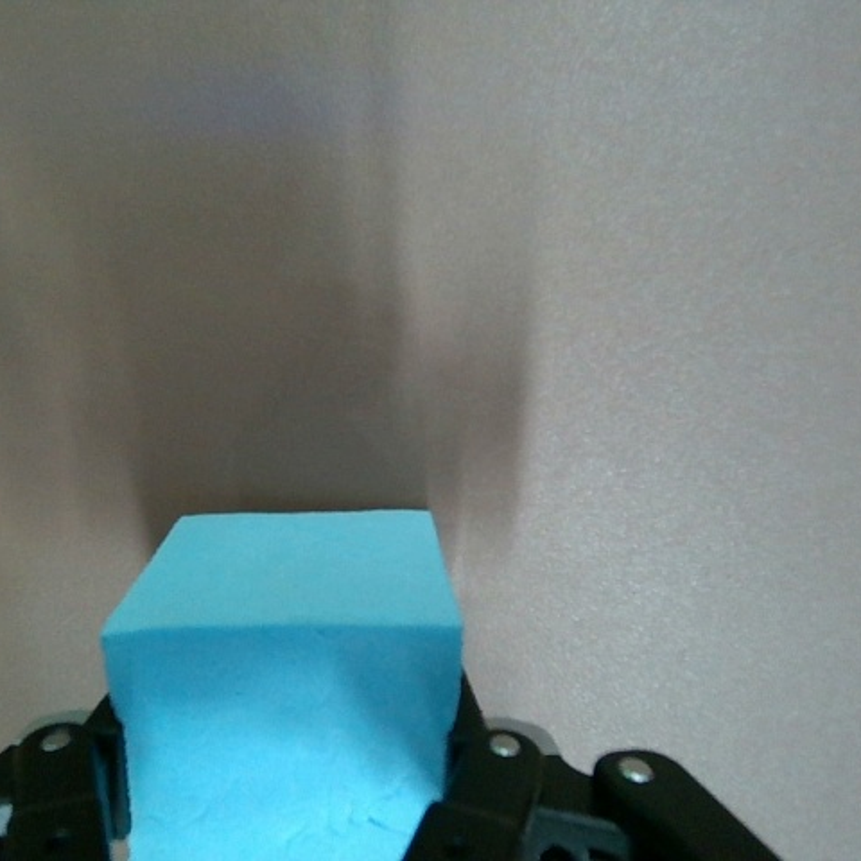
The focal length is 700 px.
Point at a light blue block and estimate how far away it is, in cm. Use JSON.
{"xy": [286, 646], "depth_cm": 11.6}
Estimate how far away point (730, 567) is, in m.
0.163
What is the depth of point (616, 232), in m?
0.147
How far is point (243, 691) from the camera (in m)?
0.118
